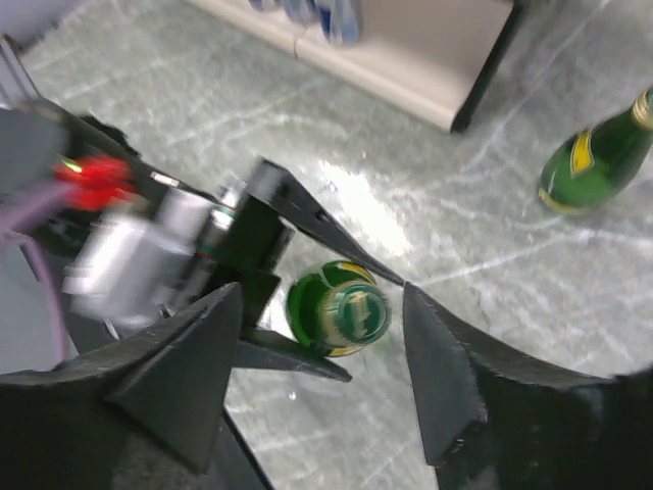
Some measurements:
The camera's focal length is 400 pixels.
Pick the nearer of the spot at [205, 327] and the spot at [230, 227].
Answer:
The spot at [205, 327]
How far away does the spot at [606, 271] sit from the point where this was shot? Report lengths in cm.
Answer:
41.7 centimeters
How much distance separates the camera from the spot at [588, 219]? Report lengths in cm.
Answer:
43.0 centimeters
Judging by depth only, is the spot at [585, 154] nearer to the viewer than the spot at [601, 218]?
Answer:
Yes
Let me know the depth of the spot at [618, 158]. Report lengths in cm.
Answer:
31.7 centimeters
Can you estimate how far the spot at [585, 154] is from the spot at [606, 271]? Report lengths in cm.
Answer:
15.2 centimeters
